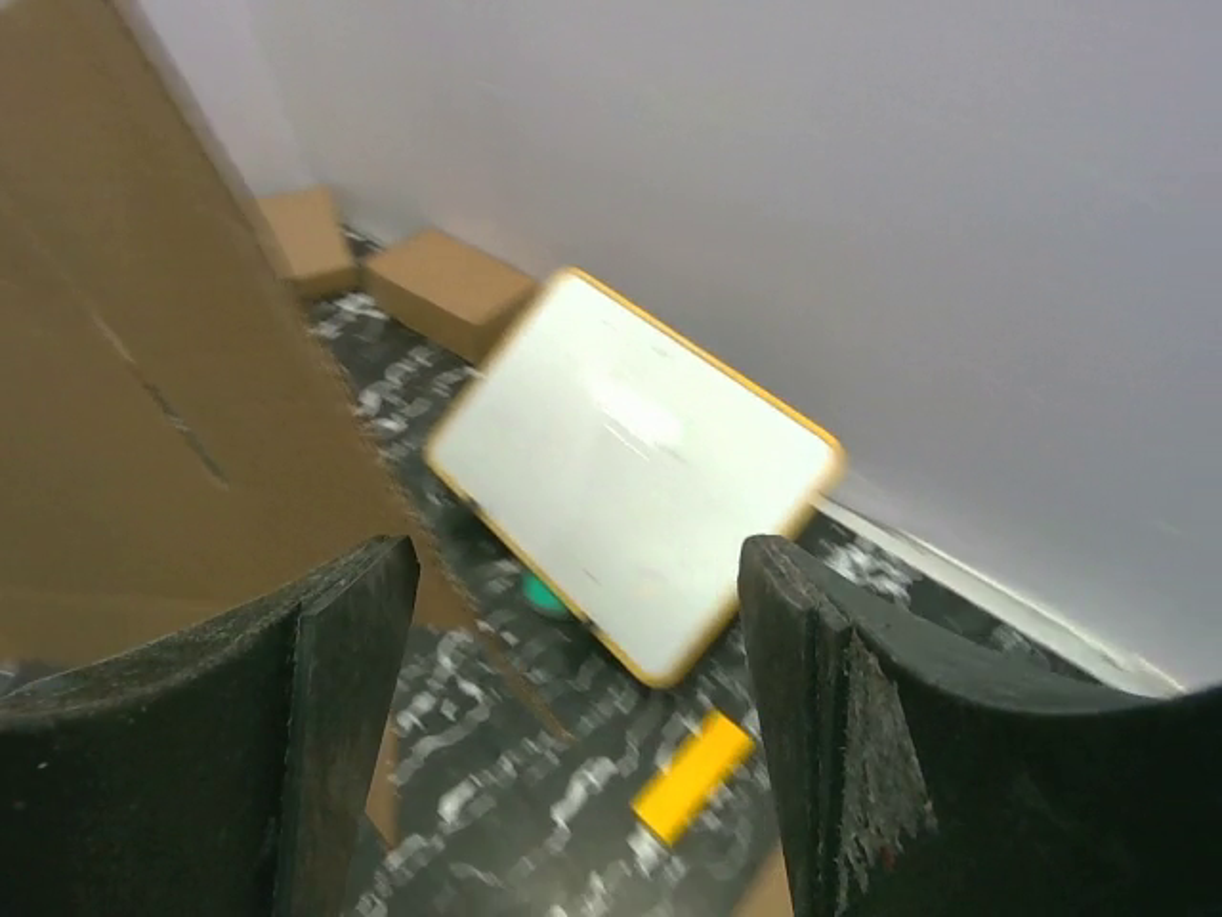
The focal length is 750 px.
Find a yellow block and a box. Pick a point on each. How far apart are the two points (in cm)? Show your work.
Yellow block: at (676, 793), depth ≈ 47.4 cm
Box: at (440, 285), depth ≈ 78.7 cm
Gap in the image plane ≈ 45.4 cm
Depth gap = 78.7 - 47.4 = 31.3 cm
Straight-line distance = √(gap in the image plane² + depth gap²) = √(45.4² + 31.3²) = 55.1 cm
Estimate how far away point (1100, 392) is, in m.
0.459
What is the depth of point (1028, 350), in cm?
47.7
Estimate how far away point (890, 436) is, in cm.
59.2
